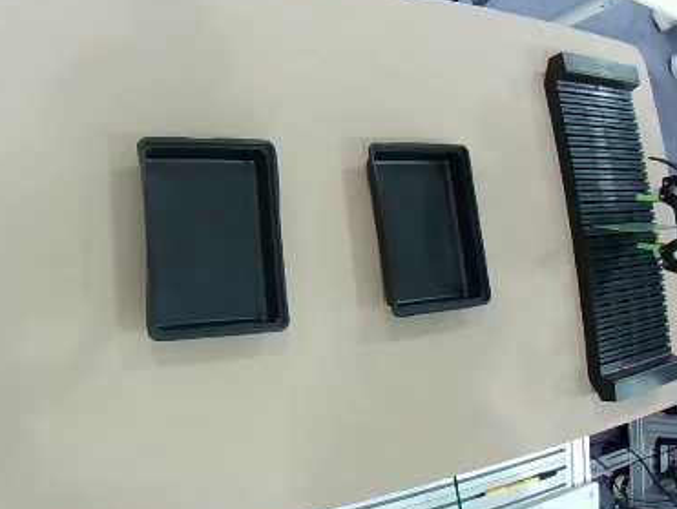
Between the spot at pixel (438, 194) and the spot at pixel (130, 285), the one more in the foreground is the spot at pixel (130, 285).
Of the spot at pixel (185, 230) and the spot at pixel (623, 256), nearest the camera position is the spot at pixel (185, 230).
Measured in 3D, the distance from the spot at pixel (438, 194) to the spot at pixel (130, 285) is 14.8 in.
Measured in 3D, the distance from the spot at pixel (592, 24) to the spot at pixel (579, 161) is 71.4 in.
